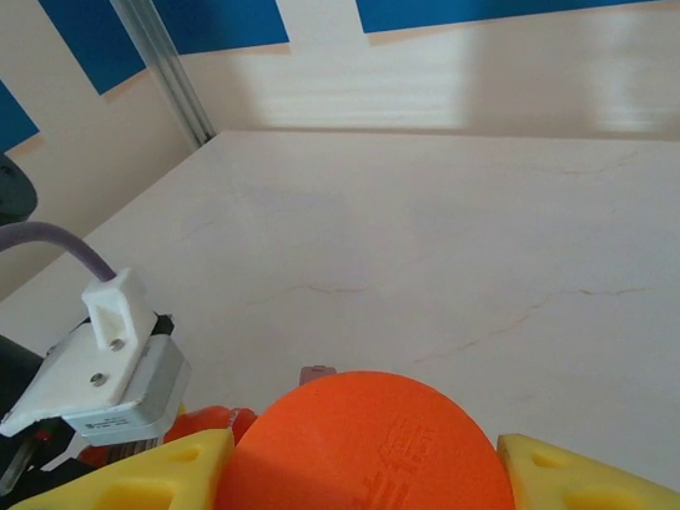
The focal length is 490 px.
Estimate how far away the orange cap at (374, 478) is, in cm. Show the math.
Actual span ≈ 4.7 cm
Endpoints: (221, 478), (507, 478)
Span in pixels = 507 − 221 = 286 px
Depth = focal length × actual span ÷ span in pixels = 490 × 4.7 ÷ 286 = 8.1 cm
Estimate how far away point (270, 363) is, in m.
0.416
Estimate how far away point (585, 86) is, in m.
0.514
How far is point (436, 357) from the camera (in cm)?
37.3
